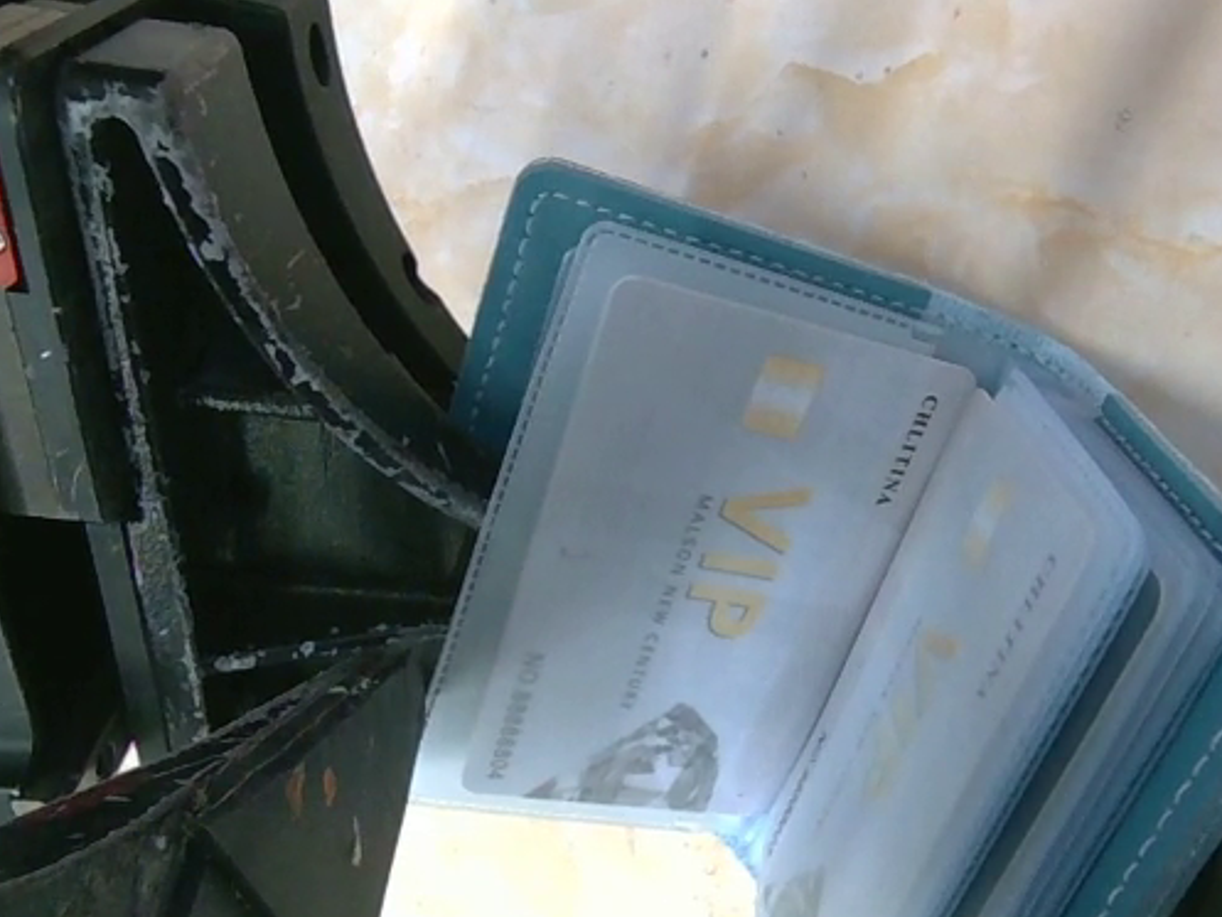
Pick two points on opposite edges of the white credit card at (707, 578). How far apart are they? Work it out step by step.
Actual size ≈ 5.0 cm
Edges: (495, 505), (856, 630)
Size in the image = √((856 - 495)² + (630 - 505)²) = 382 px
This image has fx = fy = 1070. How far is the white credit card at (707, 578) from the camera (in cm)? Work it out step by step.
Depth = focal length · actual size / size in the image = 1070 · 5.0 / 382 = 14.0 cm
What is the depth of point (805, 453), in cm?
13.2
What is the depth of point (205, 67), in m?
0.106
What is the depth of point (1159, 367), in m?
0.145
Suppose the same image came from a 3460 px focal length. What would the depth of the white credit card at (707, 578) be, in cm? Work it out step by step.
Depth = focal length · actual size / size in the image = 3460 · 5.0 / 382 = 45.3 cm
